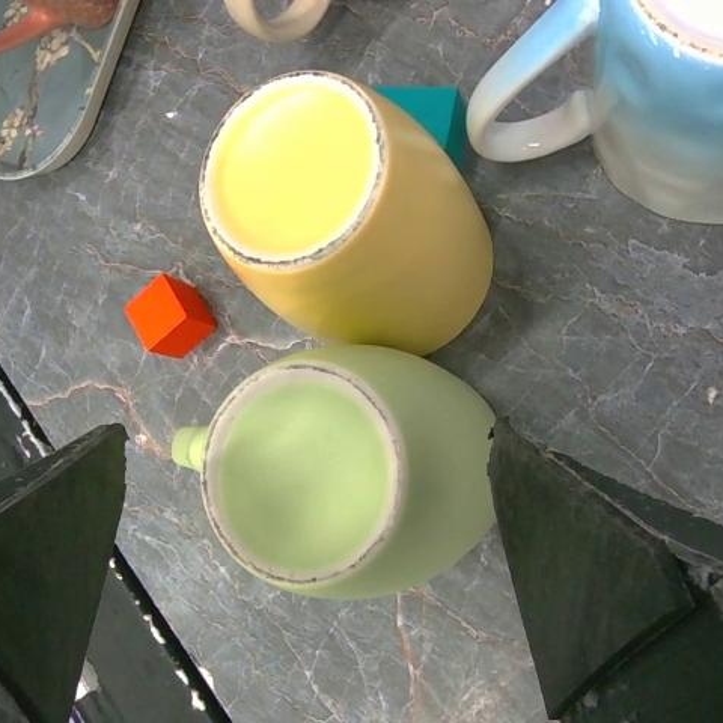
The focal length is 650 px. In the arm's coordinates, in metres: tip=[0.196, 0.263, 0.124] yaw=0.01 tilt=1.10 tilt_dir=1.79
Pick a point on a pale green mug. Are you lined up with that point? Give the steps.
Pale green mug: at (336, 455)
Spot straight below the gripper: (328, 439)
Gap right in the picture: about 0.002 m
Gap up in the picture: about -0.004 m
Picture right, in the arm's axes = (cos(yaw), sin(yaw)) = (cos(0.01), sin(0.01)) = (1.000, 0.010)
Picture up, in the arm's axes = (-sin(yaw), cos(yaw)) = (-0.010, 1.000)
Move = gap right * picture right + gap up * picture up = 0.002 * (1.000, 0.010) + (-0.004) * (-0.010, 1.000) = (0.002, -0.004) m
New position = tip + move = (0.196, 0.263) + (0.002, -0.004) = (0.198, 0.259) m
Length of the move = sqrt(0.002^2 + (-0.004)^2) = 0.004 m
Lined up (within 0.02 m)? 0.004 < 0.02, so yes
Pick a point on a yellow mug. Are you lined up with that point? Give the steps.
Yellow mug: at (345, 222)
Spot straight below the gripper: (328, 439)
Gap right in the picture: about 0.007 m
Gap up in the picture: about 0.056 m
Picture right, in the arm's axes = (cos(yaw), sin(yaw)) = (cos(0.01), sin(0.01)) = (1.000, 0.010)
Picture up, in the arm's axes = (-sin(yaw), cos(yaw)) = (-0.010, 1.000)
Move = gap right * picture right + gap up * picture up = 0.007 * (1.000, 0.010) + 0.056 * (-0.010, 1.000) = (0.006, 0.056) m
New position = tip + move = (0.196, 0.263) + (0.006, 0.056) = (0.202, 0.319) m
Length of the move = sqrt(0.006^2 + 0.056^2) = 0.056 m
Lined up (within 0.02 m)? 0.056 >= 0.02, so no
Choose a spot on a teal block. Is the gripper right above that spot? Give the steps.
Teal block: at (434, 106)
Spot straight below the gripper: (328, 439)
Gap right in the picture: about 0.015 m
Gap up in the picture: about 0.129 m
Picture right, in the arm's axes = (cos(yaw), sin(yaw)) = (cos(0.01), sin(0.01)) = (1.000, 0.010)
Picture up, in the arm's axes = (-sin(yaw), cos(yaw)) = (-0.010, 1.000)
Move = gap right * picture right + gap up * picture up = 0.015 * (1.000, 0.010) + 0.129 * (-0.010, 1.000) = (0.014, 0.129) m
New position = tip + move = (0.196, 0.263) + (0.014, 0.129) = (0.210, 0.392) m
Length of the move = sqrt(0.014^2 + 0.129^2) = 0.130 m
Lined up (within 0.02 m)? 0.130 >= 0.02, so no
